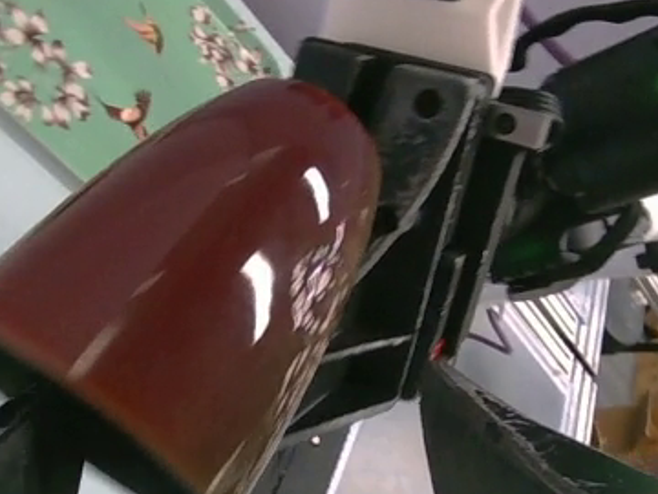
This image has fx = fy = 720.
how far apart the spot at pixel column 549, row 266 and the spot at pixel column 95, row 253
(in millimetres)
238 mm

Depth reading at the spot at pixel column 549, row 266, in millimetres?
315 mm

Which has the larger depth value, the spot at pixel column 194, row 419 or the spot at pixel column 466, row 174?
The spot at pixel column 466, row 174

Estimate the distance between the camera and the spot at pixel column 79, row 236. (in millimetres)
120 mm

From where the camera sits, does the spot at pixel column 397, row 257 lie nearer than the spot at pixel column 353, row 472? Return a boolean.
True

